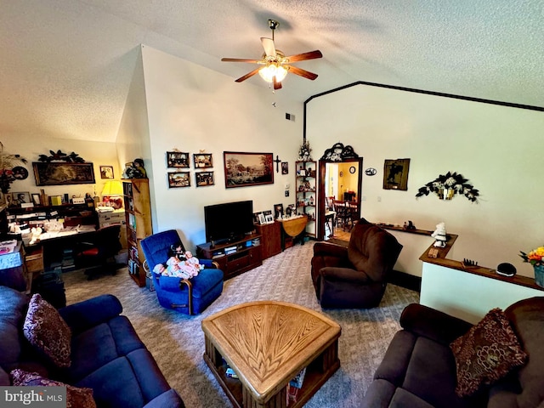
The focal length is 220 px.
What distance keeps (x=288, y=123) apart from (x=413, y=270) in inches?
154

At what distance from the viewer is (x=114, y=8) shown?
2.45 m

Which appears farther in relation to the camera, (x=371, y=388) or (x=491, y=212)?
(x=491, y=212)

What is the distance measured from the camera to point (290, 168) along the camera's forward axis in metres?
5.49

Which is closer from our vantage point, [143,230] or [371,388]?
[371,388]

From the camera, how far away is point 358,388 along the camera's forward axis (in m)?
1.82

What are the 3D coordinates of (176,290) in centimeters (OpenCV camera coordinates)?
(-117, 106, 272)

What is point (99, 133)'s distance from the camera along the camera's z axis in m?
4.77

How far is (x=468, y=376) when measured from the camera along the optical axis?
1306mm

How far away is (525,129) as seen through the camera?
2961 millimetres

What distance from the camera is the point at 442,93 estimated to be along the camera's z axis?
11.4 ft

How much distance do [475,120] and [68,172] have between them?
7.48m

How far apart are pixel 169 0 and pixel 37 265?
3368 mm

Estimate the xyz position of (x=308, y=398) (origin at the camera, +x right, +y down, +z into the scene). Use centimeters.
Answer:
(27, 148, 169)

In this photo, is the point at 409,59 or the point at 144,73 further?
the point at 144,73

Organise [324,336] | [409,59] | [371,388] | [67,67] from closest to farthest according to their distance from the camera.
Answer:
[371,388], [324,336], [409,59], [67,67]

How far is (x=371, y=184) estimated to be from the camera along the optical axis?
4.55 meters

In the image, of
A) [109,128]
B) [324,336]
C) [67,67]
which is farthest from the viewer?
[109,128]

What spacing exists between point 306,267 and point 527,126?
3.72m

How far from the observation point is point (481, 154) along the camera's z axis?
3295 millimetres

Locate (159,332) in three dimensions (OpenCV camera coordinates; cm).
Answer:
(-127, 146, 251)

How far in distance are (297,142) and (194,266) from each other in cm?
389

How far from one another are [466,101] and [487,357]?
357cm
